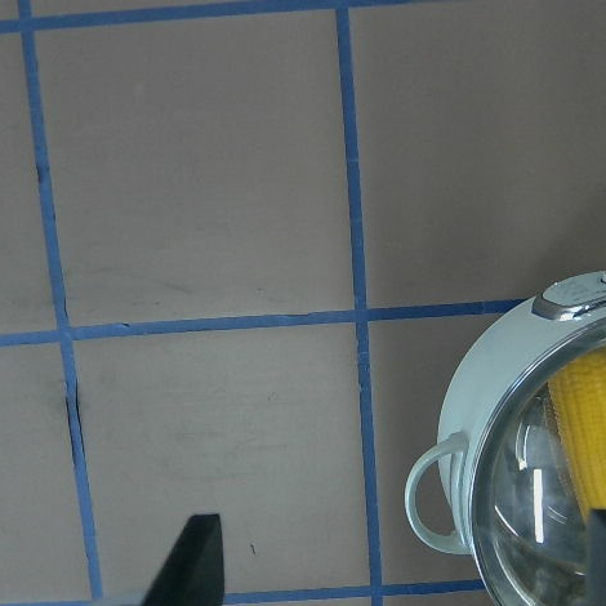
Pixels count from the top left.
Question: Along the direction of approach, how far does the corn located at (x=596, y=427) lie ahead of the tips in centimeters? Round it. Format: JSON
Answer: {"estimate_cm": 23}

Question: Sideways, where's the corn located at (x=596, y=427) compared to the fingertips in centimeters? Round it. Format: JSON Positive means right.
Answer: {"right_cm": 15}

